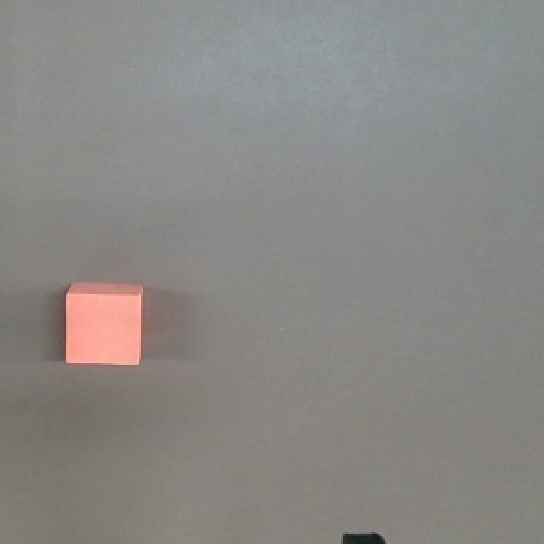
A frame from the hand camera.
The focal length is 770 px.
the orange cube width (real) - 61 millimeters
